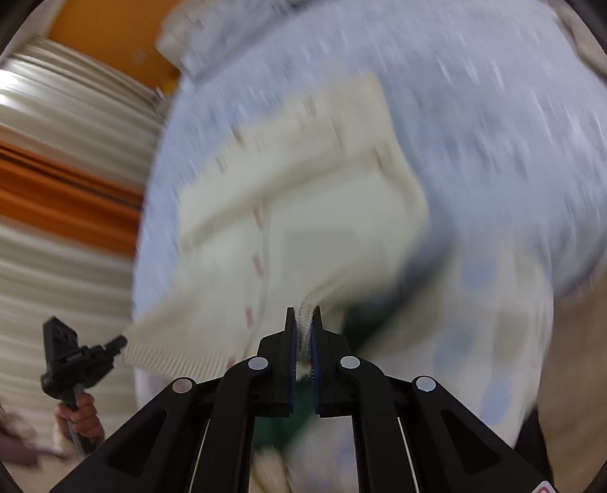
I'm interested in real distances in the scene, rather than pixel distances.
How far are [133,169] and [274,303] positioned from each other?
167.4 cm

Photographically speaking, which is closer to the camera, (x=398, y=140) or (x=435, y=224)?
(x=435, y=224)

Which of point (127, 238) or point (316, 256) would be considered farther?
point (127, 238)

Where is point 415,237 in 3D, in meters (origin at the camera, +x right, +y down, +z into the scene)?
(0.126, -0.011, 0.256)

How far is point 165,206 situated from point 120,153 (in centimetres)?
117.8

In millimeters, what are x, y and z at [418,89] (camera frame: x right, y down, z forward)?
(184, -255, 302)

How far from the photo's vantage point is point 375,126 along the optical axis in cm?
32.8

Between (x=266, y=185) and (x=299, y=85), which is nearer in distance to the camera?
(x=266, y=185)

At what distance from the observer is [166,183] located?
2.364ft

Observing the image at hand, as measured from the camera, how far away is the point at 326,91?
41.6 centimetres

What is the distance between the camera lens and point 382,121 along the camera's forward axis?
321mm

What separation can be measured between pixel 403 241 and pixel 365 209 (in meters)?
0.067

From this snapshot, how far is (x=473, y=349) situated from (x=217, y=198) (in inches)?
19.61

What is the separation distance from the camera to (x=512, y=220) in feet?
0.649

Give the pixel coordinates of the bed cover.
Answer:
(499,129)

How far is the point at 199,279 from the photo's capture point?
0.428 metres

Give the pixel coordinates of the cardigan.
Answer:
[302, 211]

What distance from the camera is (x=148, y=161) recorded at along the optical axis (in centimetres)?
148.8

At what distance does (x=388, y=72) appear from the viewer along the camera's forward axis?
0.343 meters
